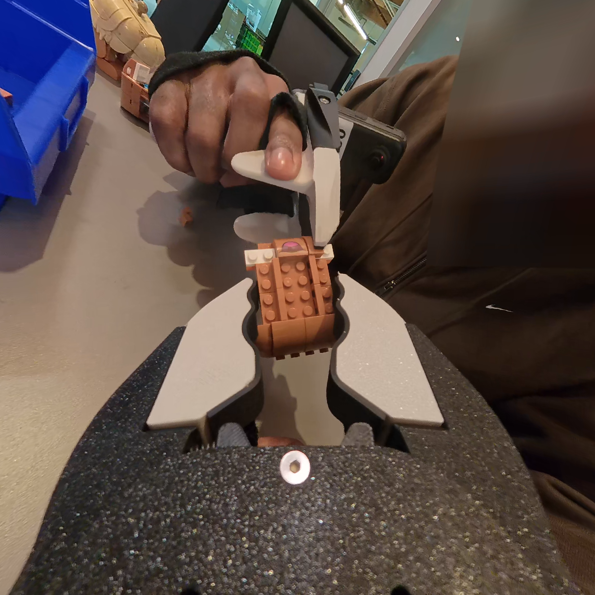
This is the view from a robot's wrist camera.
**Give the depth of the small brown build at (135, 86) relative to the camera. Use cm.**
Approx. 27cm

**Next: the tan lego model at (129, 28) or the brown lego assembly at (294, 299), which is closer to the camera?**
The brown lego assembly

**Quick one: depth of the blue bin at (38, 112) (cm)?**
Approx. 14cm

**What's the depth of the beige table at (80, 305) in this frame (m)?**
Approx. 0.14m

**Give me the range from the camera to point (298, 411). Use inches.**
Approx. 7in

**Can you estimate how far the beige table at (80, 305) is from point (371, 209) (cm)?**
Approx. 32cm

